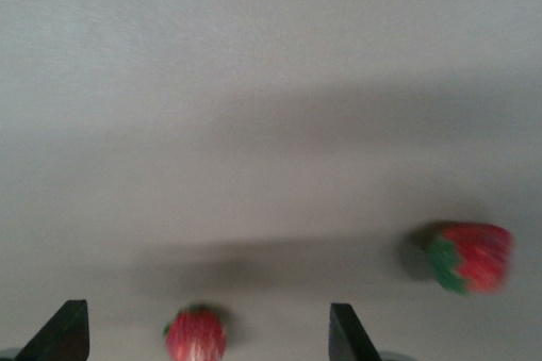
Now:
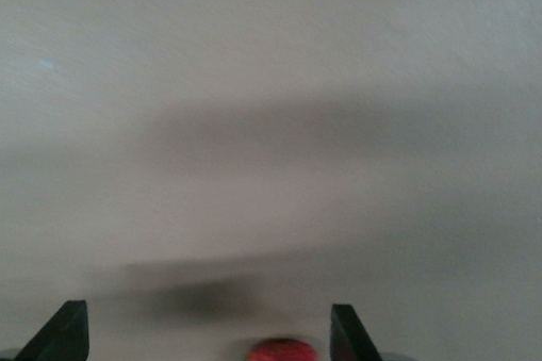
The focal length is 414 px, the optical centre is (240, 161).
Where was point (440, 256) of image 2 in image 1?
out of view
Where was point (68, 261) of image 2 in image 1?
[260, 129]
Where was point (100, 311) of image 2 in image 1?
[286, 179]
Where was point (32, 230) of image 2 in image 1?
[229, 98]
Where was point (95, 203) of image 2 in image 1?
[289, 72]
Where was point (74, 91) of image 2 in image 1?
out of view
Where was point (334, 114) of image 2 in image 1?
out of view
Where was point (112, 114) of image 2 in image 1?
out of view
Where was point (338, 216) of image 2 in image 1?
[529, 89]
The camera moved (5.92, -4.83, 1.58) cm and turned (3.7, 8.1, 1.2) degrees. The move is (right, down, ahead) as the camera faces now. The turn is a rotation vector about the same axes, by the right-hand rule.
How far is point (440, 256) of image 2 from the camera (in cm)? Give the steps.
Same point in image 1: out of view, so can't triangulate
Estimated depth ≈ 19.6 cm
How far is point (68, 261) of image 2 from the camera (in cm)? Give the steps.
Same point in image 1: (260, 129)
Lens distortion: small
Corrected for the turn = (260, 129) rotated by (-3.7, -8.1, -1.2) degrees = (201, 156)
Parallax in x = 201 − 68 = 133 px
Pixels from centre = 201 − 240 = -39 px
Depth = (focal length × move right − pixels from centre × move ahead) / parallax = (414 × 5.92 − (-39) × 1.58) / 133 = (2450.88 − (-61.62)) / 133 = 2512.5 / 133 = 18.9 cm
